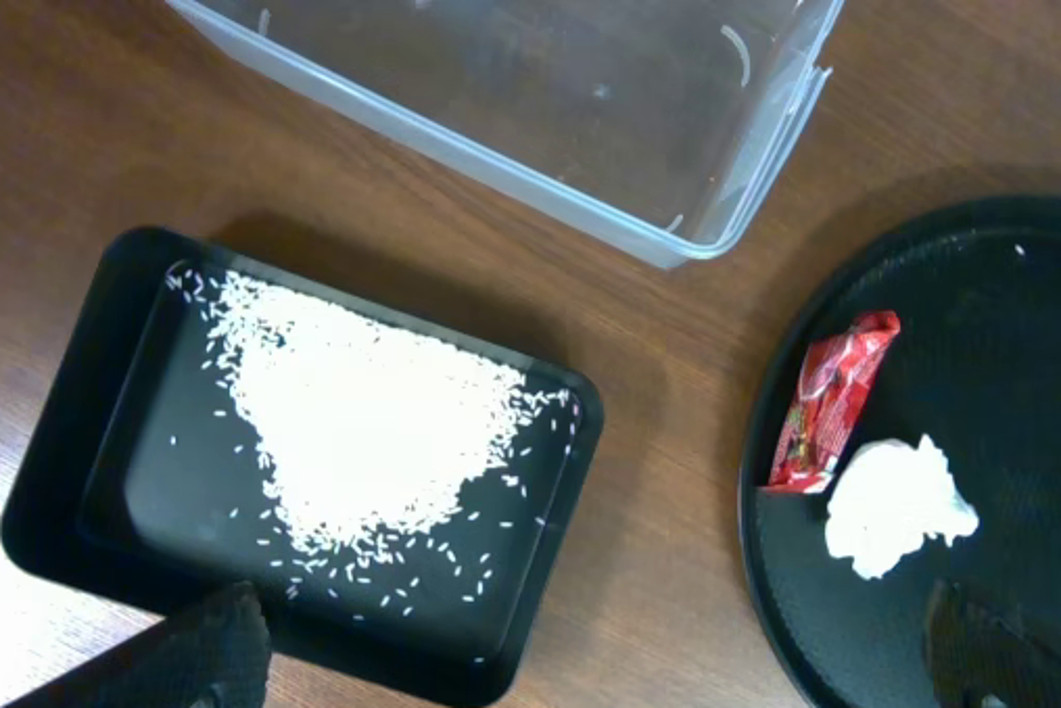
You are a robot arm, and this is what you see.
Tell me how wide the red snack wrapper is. approximately 0.039 metres
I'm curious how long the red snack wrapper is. approximately 0.109 metres
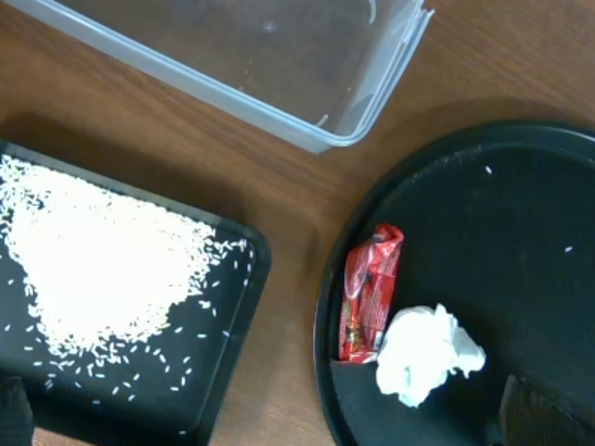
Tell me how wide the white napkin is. approximately 0.076 metres
